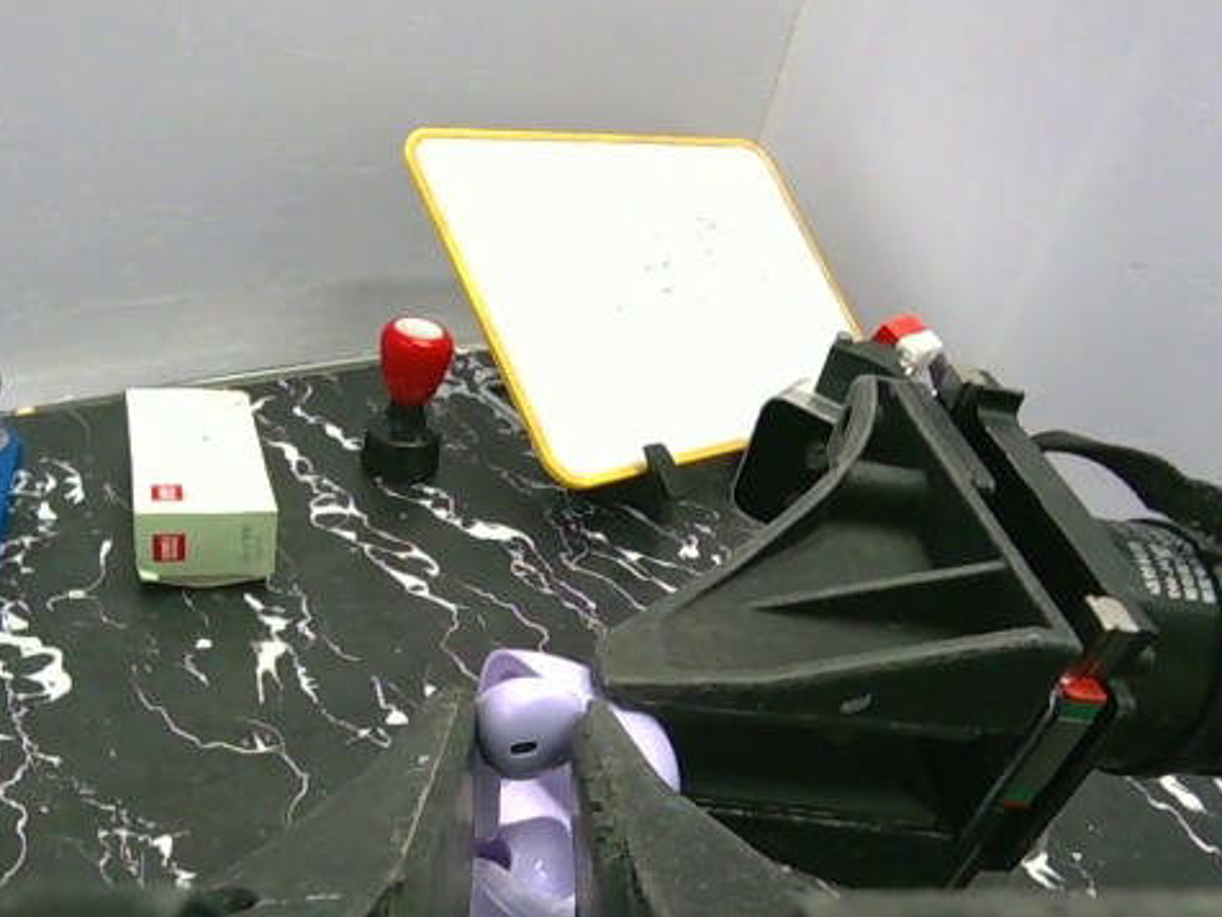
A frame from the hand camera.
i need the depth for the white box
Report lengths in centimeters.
41.4 centimeters
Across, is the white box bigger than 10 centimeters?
no
